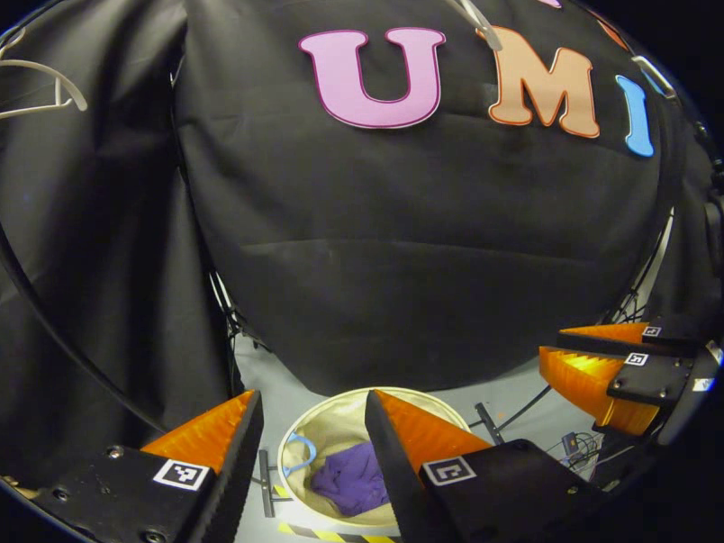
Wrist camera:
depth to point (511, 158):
51.4 cm.
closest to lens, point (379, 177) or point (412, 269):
Point (379, 177).
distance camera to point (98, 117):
28.1 cm.
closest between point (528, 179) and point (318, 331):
Point (528, 179).
